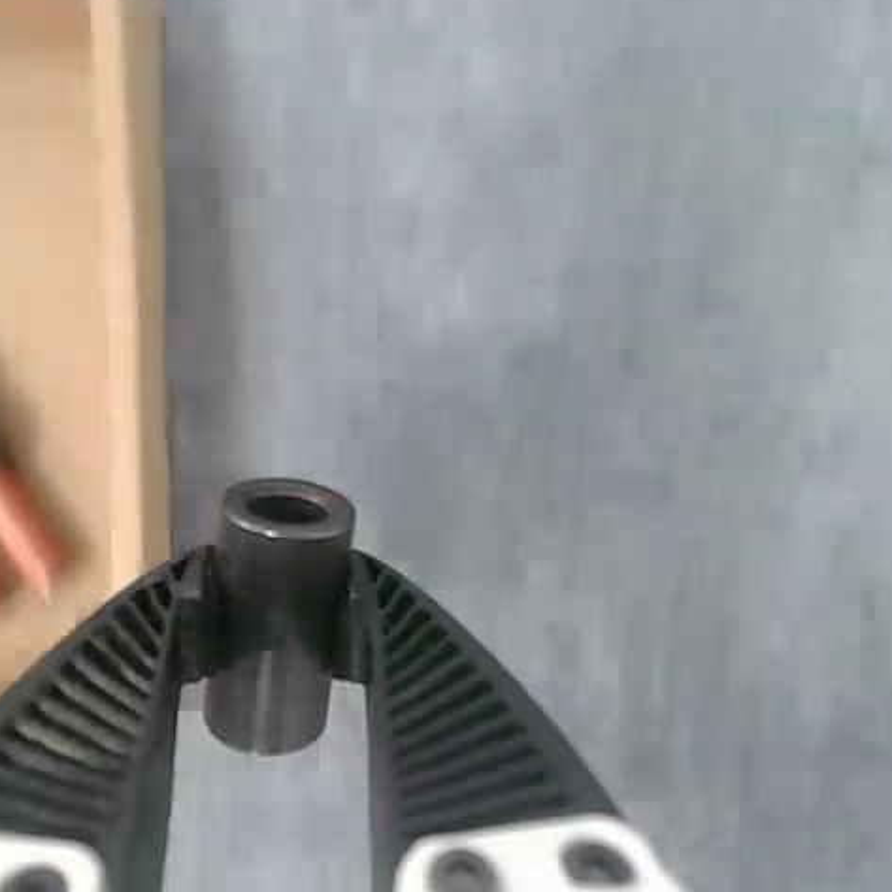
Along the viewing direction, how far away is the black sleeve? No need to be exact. approximately 12 centimeters
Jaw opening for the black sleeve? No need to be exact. approximately 2 centimeters
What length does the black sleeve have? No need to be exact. approximately 4 centimeters
